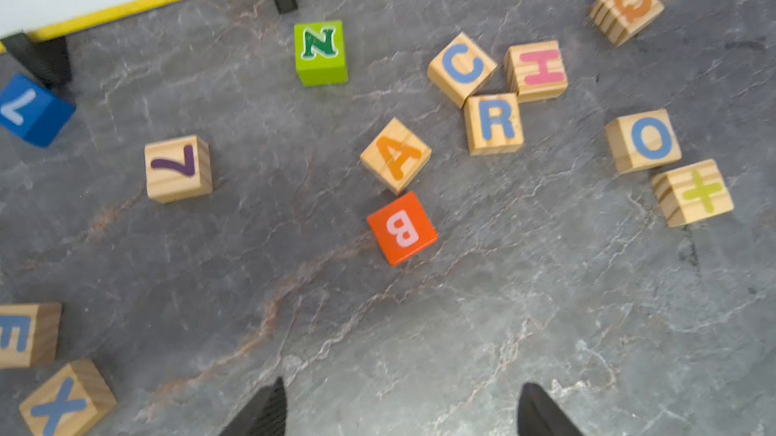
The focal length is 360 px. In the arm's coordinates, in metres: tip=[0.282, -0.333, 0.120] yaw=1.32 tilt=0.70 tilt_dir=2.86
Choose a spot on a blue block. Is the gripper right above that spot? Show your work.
Blue block: pixel (29, 111)
Spot straight below the gripper: (382, 349)
Gap right in the image ≈ -0.206 m
Gap up in the image ≈ 0.125 m
Image right, in the arm's axes = (cos(yaw), sin(yaw)) = (cos(1.32), sin(1.32)) = (0.248, 0.969)
Image up, in the arm's axes = (-sin(yaw), cos(yaw)) = (-0.969, 0.248)
Move = gap right · image right + gap up · image up = -0.206 · (0.248, 0.969) + 0.125 · (-0.969, 0.248) = (-0.172, -0.169) m
Goal = tip + move = (0.282, -0.333) + (-0.172, -0.169) = (0.110, -0.502) m
Distance to move = √((-0.172)² + (-0.169)²) = 0.241 m
Lined up (within 0.02 m)? 0.241 ≥ 0.02, so no
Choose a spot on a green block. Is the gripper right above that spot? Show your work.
Green block: pixel (320, 58)
Spot straight below the gripper: (382, 349)
Gap right in the image ≈ -0.038 m
Gap up in the image ≈ 0.155 m
Image right, in the arm's axes = (cos(yaw), sin(yaw)) = (cos(1.32), sin(1.32)) = (0.248, 0.969)
Image up, in the arm's axes = (-sin(yaw), cos(yaw)) = (-0.969, 0.248)
Move = gap right · image right + gap up · image up = -0.038 · (0.248, 0.969) + 0.155 · (-0.969, 0.248) = (-0.160, 0.002) m
Goal = tip + move = (0.282, -0.333) + (-0.160, 0.002) = (0.122, -0.331) m
Distance to move = √((-0.160)² + 0.002²) = 0.160 m
Lined up (within 0.02 m)? 0.160 ≥ 0.02, so no
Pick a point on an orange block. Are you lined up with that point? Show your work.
Orange block: pixel (402, 229)
Spot straight below the gripper: (382, 349)
Gap right in the image ≈ 0.012 m
Gap up in the image ≈ 0.060 m
Image right, in the arm's axes = (cos(yaw), sin(yaw)) = (cos(1.32), sin(1.32)) = (0.248, 0.969)
Image up, in the arm's axes = (-sin(yaw), cos(yaw)) = (-0.969, 0.248)
Move = gap right · image right + gap up · image up = 0.012 · (0.248, 0.969) + 0.060 · (-0.969, 0.248) = (-0.055, 0.027) m
Goal = tip + move = (0.282, -0.333) + (-0.055, 0.027) = (0.227, -0.306) m
Distance to move = √((-0.055)² + 0.027²) = 0.061 m
Lined up (within 0.02 m)? 0.061 ≥ 0.02, so no
